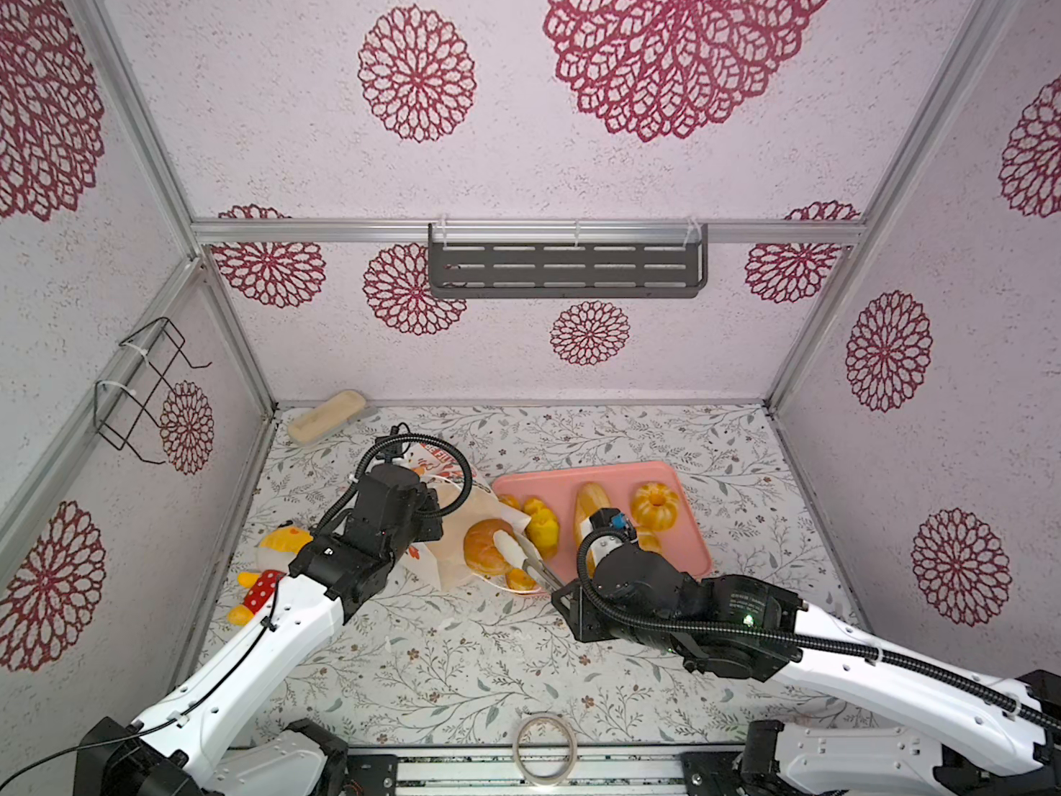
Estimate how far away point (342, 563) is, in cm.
54.8
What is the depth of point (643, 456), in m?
1.16
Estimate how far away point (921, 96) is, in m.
0.80
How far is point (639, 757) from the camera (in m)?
0.79
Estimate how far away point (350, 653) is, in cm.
87.8
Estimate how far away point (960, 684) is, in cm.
41.9
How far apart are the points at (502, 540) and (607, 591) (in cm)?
33.2
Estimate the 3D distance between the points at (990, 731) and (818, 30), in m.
0.87
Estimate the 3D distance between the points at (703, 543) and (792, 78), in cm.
75.3
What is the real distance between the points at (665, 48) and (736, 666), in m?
0.81
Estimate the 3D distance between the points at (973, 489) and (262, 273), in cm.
123.0
